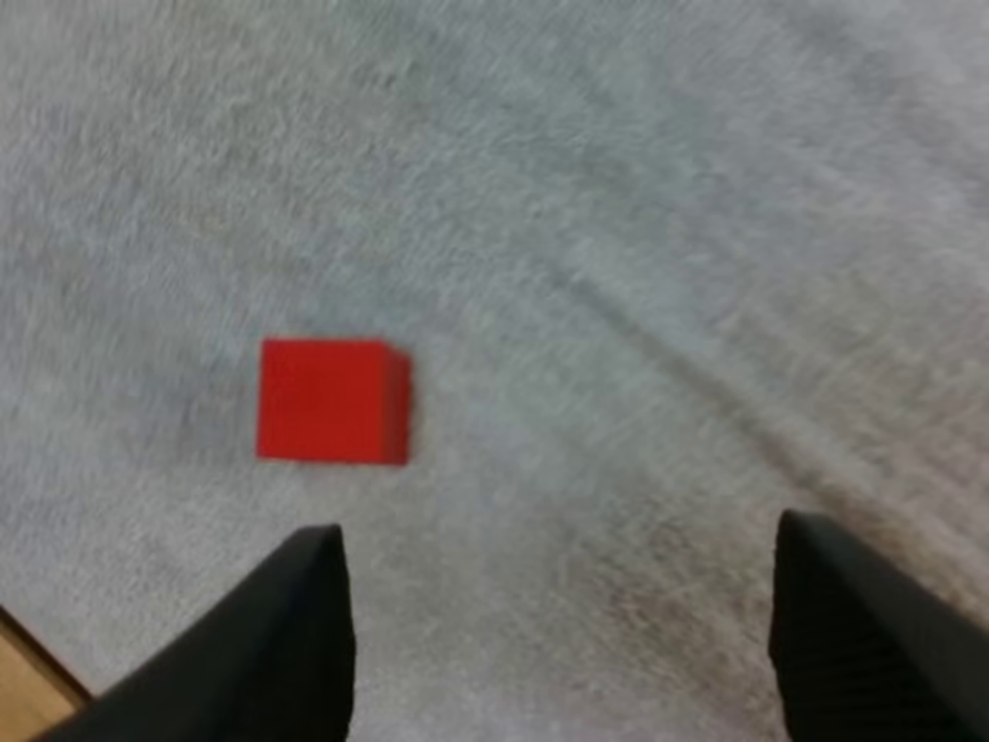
<question>For a 0.08 m opening, is the red cube at 334,394 narrow enough?</question>
<answer>yes</answer>
<question>Report the depth value at the red cube at 334,394. (Unit: m) Use a full sentence.</question>
<answer>The camera sees the red cube at 334,394 at a depth of 0.307 m.</answer>
